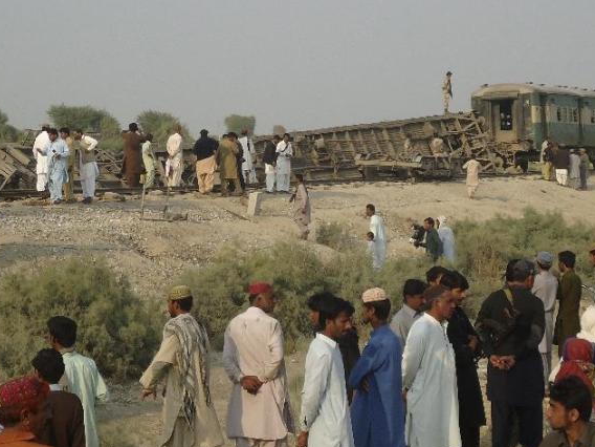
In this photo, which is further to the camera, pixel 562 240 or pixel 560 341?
pixel 562 240

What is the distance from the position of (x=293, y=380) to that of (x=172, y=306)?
225 inches

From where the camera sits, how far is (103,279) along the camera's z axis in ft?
46.4

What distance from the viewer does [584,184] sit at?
3621cm

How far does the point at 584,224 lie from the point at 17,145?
47.8ft

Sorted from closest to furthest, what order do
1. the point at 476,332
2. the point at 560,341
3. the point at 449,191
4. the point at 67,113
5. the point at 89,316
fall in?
the point at 476,332 < the point at 560,341 < the point at 89,316 < the point at 449,191 < the point at 67,113

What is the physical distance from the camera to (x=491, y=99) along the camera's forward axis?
38453 millimetres

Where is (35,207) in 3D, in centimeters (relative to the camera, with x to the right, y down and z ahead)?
(-499, -31, 1969)

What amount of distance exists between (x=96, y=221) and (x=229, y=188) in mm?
5686

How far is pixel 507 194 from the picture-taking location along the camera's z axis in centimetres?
3195

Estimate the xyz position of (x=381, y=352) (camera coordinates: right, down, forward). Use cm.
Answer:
(53, 80, 658)

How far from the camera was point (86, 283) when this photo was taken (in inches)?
538

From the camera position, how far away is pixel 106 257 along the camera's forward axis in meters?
16.7

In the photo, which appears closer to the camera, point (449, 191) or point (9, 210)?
point (9, 210)

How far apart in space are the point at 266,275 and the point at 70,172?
20.8ft

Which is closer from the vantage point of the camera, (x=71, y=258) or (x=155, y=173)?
(x=71, y=258)

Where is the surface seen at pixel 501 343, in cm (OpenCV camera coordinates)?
(157, 93, 816)

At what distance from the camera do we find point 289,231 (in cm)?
2147

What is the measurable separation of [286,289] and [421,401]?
31.7ft

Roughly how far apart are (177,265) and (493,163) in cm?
2252

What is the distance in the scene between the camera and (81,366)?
19.8 feet

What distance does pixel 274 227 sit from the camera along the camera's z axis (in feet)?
71.0

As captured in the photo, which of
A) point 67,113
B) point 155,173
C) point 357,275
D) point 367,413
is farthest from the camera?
point 67,113
